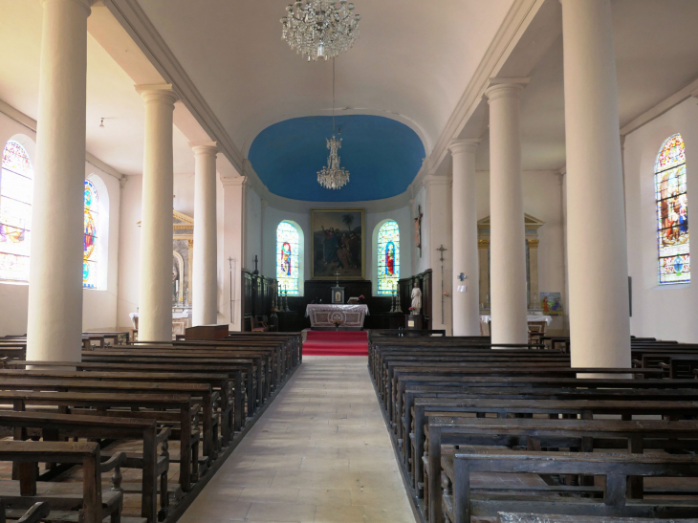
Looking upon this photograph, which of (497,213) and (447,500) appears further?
(497,213)

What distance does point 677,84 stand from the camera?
10836mm

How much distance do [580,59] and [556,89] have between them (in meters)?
6.36

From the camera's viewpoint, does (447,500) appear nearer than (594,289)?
Yes

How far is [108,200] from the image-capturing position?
17188 millimetres

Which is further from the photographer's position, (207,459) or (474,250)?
(474,250)

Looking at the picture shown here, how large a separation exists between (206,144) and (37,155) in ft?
21.9

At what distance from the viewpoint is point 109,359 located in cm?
575

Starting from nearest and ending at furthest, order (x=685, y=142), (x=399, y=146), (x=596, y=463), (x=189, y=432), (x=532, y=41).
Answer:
(x=596, y=463)
(x=189, y=432)
(x=532, y=41)
(x=685, y=142)
(x=399, y=146)

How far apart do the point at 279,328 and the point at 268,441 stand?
15.1 meters

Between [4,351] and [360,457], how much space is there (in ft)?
20.4

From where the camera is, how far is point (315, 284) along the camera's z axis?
21.6 m

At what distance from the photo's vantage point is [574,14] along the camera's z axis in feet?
18.1

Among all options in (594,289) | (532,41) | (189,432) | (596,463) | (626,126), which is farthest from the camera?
(626,126)

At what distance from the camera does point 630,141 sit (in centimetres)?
1319

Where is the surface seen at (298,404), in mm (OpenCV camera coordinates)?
(-677, 1934, 6852)

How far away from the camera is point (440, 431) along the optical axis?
2.57 meters

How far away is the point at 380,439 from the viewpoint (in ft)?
16.9

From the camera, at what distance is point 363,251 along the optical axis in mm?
21453

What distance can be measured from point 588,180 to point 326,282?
54.9 ft

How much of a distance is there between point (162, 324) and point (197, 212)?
3956mm

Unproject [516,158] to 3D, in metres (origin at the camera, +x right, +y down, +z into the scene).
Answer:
(2.74, -1.68, 8.28)

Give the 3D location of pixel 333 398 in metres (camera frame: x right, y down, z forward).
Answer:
(-0.23, 1.97, 7.32)
